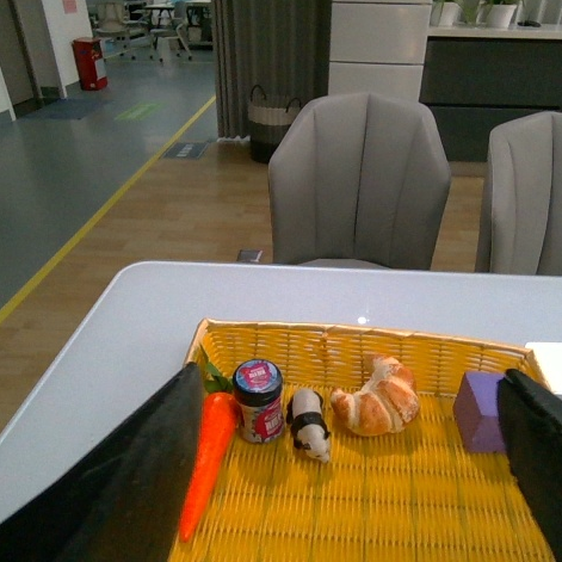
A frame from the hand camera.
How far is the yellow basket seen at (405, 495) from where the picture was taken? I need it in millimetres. Looks like 442 mm.
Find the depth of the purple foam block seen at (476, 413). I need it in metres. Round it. Close to 0.46 m.
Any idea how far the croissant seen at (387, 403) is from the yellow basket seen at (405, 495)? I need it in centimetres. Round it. Best guess: 9 cm.
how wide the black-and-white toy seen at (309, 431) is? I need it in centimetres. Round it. Roughly 3 cm.
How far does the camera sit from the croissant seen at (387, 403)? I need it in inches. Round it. The camera is 19 in from the croissant seen at (387, 403).
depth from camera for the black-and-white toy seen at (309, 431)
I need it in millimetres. The black-and-white toy seen at (309, 431) sits about 455 mm away.
